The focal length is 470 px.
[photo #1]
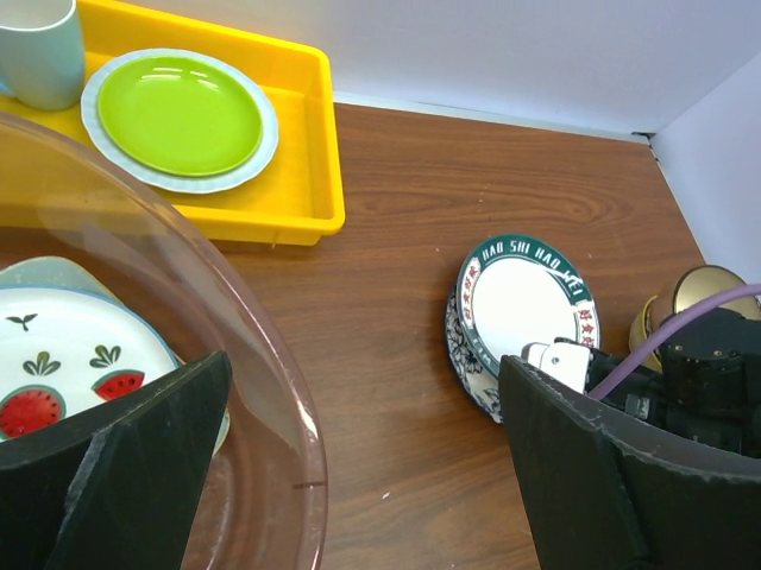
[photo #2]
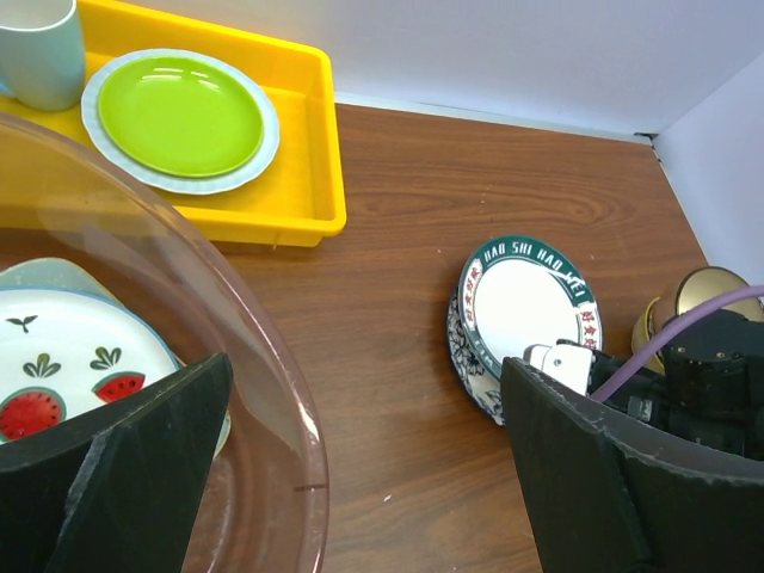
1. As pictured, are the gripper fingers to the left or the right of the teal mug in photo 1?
Right
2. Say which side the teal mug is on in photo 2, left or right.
Left
